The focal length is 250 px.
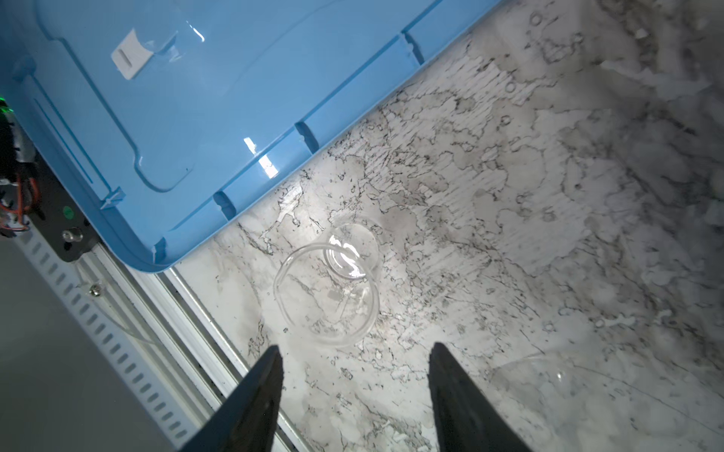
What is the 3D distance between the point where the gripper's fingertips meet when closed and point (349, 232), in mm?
86

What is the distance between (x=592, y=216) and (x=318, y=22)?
0.184 metres

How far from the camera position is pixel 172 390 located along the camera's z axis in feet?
0.752

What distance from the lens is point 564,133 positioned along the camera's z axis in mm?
136

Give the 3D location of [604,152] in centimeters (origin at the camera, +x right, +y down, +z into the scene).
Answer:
(13.4, -3.2, 13.4)

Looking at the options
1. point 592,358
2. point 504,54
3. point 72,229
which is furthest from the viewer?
point 72,229

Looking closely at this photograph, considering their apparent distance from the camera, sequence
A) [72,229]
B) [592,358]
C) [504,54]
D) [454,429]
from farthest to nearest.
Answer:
[72,229]
[592,358]
[504,54]
[454,429]

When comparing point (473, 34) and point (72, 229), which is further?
point (72, 229)

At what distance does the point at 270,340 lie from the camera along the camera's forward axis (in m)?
0.200

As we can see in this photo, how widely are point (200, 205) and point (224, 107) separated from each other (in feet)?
0.221

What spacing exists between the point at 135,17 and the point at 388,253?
8.59 inches

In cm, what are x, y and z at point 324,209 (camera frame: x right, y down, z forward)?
(-1.8, -0.5, 17.0)

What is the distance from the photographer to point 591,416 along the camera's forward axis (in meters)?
0.162

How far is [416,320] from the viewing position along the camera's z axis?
0.173 metres

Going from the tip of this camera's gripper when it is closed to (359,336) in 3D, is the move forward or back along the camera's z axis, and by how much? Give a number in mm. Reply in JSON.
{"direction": "forward", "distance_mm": 89}

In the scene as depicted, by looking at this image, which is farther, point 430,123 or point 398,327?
point 398,327

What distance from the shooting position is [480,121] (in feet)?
0.467

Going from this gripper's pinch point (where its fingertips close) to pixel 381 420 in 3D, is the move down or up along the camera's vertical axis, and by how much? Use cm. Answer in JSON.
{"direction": "down", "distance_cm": 9.6}

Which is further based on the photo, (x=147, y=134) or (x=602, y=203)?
(x=147, y=134)

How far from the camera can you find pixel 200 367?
0.745ft

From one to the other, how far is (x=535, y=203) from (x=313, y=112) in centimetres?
13.9

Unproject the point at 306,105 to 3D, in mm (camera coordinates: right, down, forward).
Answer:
(-28, -64, 153)

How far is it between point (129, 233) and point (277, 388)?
191 mm

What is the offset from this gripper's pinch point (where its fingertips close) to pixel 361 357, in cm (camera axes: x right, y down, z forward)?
(0.8, 4.6, 9.2)

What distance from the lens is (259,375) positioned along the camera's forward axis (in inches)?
3.05

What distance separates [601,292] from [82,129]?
1.196 feet

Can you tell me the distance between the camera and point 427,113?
0.481 ft
